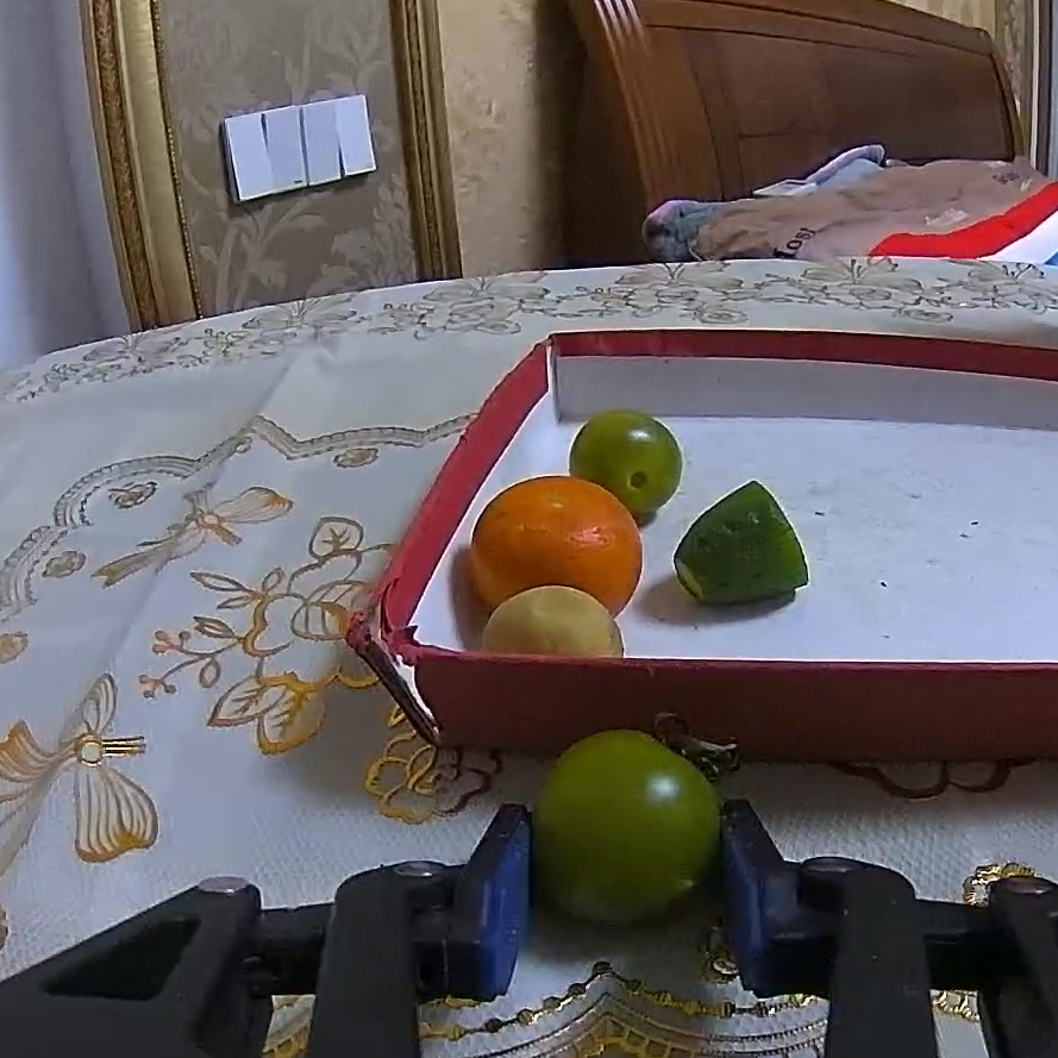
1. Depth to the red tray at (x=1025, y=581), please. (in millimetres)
241 millimetres
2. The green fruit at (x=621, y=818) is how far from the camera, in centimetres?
13.9 centimetres
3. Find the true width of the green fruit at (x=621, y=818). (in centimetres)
3.1 centimetres
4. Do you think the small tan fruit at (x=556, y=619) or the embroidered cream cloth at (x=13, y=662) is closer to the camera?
the small tan fruit
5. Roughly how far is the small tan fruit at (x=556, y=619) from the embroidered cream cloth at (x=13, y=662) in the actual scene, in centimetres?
17.9 centimetres
